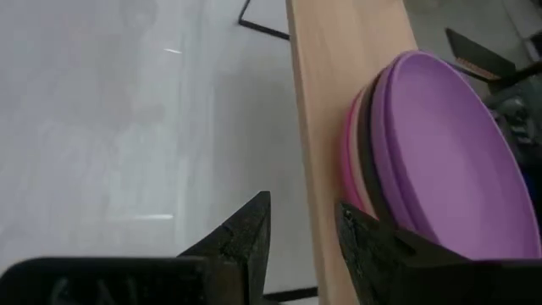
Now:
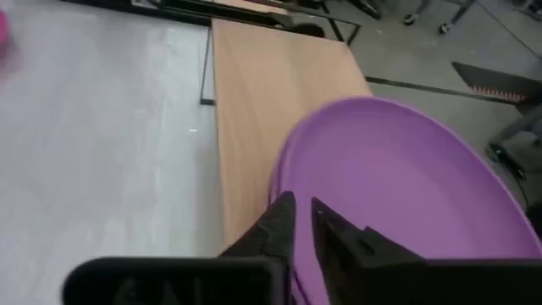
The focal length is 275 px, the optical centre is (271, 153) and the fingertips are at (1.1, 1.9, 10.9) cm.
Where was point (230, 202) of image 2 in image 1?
[314, 133]
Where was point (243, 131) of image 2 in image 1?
[318, 62]
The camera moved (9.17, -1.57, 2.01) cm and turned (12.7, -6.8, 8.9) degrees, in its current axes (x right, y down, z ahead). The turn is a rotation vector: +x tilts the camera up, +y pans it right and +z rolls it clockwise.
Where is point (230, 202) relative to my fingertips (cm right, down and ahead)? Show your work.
Match in image 1: (314, 133)
Lens distortion: small
Corrected for the turn = (314, 133) rotated by (-12.7, 6.8, -8.9) degrees = (350, 185)
Disparity in x = 350 - 230 = 120 px
Pixels from centre = 350 - 271 = 79 px
Depth = (focal length · move right - pixels from centre · move ahead) / disparity = (275 · 9.17 - 79 · 2.01) / 120 = (2521.75 - 158.79) / 120 = 2362.96 / 120 = 19.7 cm
Right of the camera = (x - centre x) · depth / focal length = (230 - 271) · 19.7 / 275 = -2.9 cm
Down from the camera = (y - centre y) · depth / focal length = (202 - 153) · 19.7 / 275 = 3.5 cm
Offset = (right, down, depth) - fingertips = (-2.9, 3.5, 19.7) - (1.1, 1.9, 10.9) = (-4.0, 1.6, 8.8) cm
Between the fingers? no
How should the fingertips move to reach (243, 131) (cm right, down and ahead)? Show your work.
Match in image 1: (318, 62)
Lens distortion: small
Corrected for the turn = (318, 62) rotated by (-12.7, 6.8, -8.9) degrees = (339, 116)
Disparity in x = 339 - 243 = 96 px
Pixels from centre = 339 - 271 = 68 px
Depth = (focal length · move right - pixels from centre · move ahead) / disparity = (275 · 9.17 - 68 · 2.01) / 96 = (2521.75 - 136.68) / 96 = 2385.07 / 96 = 24.8 cm
Right of the camera = (x - centre x) · depth / focal length = (243 - 271) · 24.8 / 275 = -2.5 cm
Down from the camera = (y - centre y) · depth / focal length = (131 - 153) · 24.8 / 275 = -2.0 cm
Offset = (right, down, depth) - fingertips = (-2.5, -2.0, 24.8) - (1.1, 1.9, 10.9) = (-3.6, -3.9, 13.9) cm
Between the fingers? no
